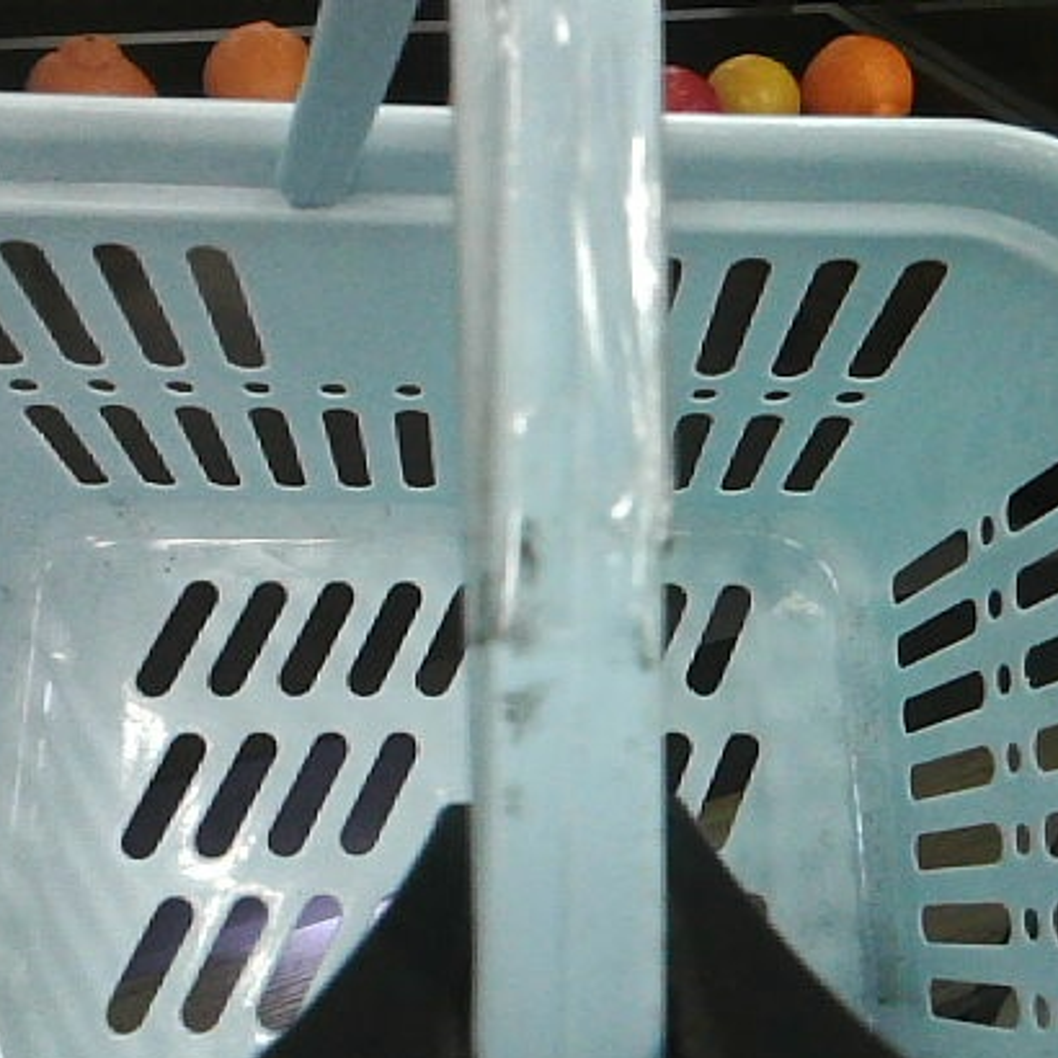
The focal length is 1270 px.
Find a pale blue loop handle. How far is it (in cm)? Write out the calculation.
Position in the image: (359, 39)
Opposite edges: (302, 85), (375, 109)
Span in the image = sqrt((375 - 302)**2 + (109 - 85)**2) = 77 px
Physical span ~ 1.1 cm
Distance from the camera = focal length * physical span / span in the image = 1270 * 1.1 / 77 = 18.1 cm
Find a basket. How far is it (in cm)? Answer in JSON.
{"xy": [122, 483], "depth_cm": 32.2}
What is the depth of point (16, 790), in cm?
31.5
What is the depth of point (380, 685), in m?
0.330
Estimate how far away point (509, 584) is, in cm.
8.6
